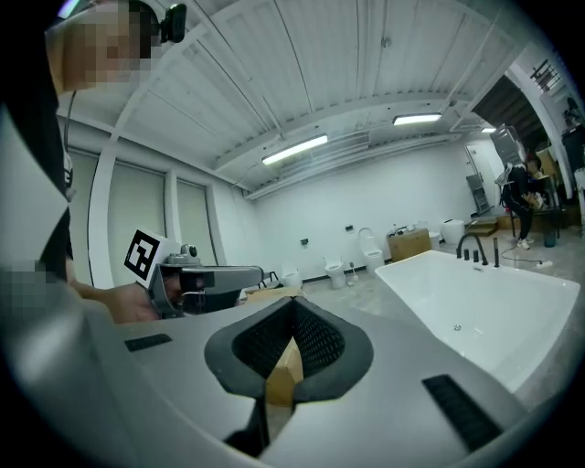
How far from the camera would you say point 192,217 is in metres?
2.034

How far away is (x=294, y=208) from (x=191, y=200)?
235.5 centimetres

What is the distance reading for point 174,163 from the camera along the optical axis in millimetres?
1632

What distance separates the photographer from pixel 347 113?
5.378 ft

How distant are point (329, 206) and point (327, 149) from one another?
1319mm

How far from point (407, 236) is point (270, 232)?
3.174 meters

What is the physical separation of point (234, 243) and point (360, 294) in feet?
8.094

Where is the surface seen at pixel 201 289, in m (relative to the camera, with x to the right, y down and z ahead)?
(-0.110, 0.071, 0.140)

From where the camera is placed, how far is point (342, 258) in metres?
3.212

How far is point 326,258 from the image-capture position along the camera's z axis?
2957mm

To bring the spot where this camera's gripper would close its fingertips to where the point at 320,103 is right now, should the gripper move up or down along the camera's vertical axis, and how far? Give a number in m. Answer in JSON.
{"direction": "up", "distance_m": 1.907}

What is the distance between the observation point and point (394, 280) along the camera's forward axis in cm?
124.1

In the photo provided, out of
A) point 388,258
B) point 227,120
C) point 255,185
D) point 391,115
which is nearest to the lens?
point 227,120

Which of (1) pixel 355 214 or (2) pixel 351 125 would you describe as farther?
(1) pixel 355 214

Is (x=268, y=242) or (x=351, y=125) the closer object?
(x=351, y=125)

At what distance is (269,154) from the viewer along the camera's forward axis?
100.36 inches

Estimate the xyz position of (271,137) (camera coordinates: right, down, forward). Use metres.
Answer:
(-0.353, -1.447, 1.921)

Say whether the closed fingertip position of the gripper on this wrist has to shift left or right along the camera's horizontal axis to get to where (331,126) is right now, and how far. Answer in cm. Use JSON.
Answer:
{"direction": "right", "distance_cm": 69.5}

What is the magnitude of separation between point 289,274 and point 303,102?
3.177m

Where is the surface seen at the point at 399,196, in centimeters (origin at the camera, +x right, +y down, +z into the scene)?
(257.8, -82.3, 283.5)

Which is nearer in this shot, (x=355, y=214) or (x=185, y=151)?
(x=185, y=151)

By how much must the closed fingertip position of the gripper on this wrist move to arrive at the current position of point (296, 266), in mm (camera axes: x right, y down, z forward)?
(85, 894, 3412)

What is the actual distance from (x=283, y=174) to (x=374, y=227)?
8.268ft

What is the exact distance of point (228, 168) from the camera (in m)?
2.574

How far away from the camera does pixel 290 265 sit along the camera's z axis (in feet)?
10.678

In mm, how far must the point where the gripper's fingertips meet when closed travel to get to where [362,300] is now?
2263

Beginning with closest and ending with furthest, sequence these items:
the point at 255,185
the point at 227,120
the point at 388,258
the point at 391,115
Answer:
the point at 227,120 < the point at 391,115 < the point at 388,258 < the point at 255,185
